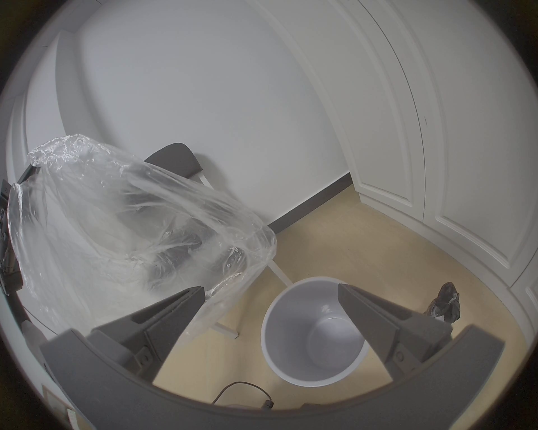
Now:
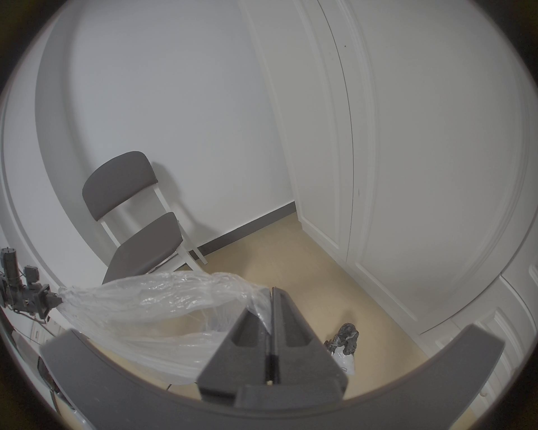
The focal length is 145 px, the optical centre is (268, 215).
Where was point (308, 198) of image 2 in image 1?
[366, 156]
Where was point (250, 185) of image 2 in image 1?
[297, 162]
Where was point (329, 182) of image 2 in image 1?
[389, 124]
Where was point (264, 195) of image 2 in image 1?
[313, 172]
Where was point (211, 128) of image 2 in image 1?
[247, 111]
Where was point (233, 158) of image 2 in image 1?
[275, 137]
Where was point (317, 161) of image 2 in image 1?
[370, 106]
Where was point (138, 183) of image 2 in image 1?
[183, 173]
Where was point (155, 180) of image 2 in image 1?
[200, 168]
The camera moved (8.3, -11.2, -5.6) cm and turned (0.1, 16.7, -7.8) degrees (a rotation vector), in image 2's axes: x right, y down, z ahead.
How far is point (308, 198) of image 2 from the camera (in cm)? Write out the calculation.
Match in image 1: (366, 156)
Lens distortion: too large to triangulate
Estimated depth ≈ 63.7 cm
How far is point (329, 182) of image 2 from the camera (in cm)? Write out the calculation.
Match in image 1: (389, 124)
Lens distortion: too large to triangulate
Estimated depth ≈ 45.0 cm
